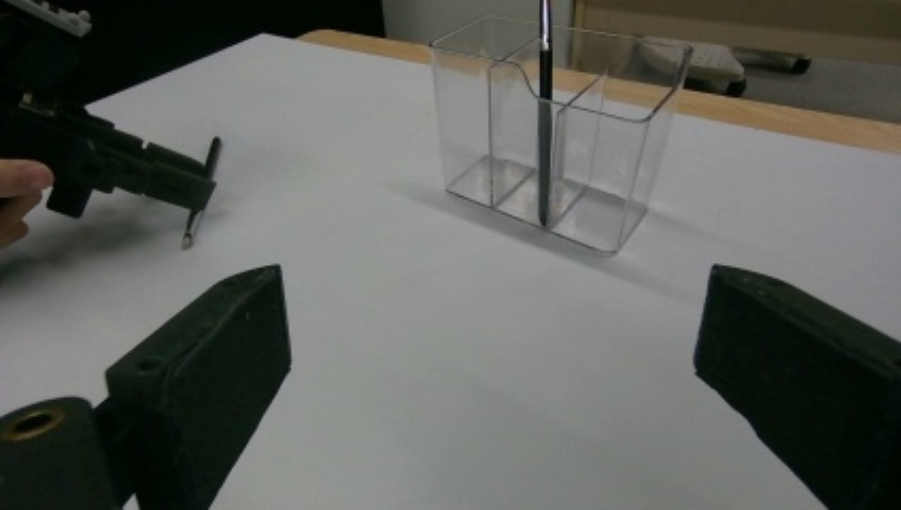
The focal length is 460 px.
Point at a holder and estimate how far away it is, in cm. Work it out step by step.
Location: (617, 71)
Edge pixels: (534, 224), (564, 28)
Size in pixels = √((564 − 534)² + (224 − 28)²) = 198 px
Real size ≈ 11.5 cm
Distance from the camera = focal length × real size ÷ size in pixels = 460 × 11.5 ÷ 198 = 26.7 cm
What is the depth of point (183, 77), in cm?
53.0
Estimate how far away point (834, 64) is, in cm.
176.4
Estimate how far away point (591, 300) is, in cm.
24.4
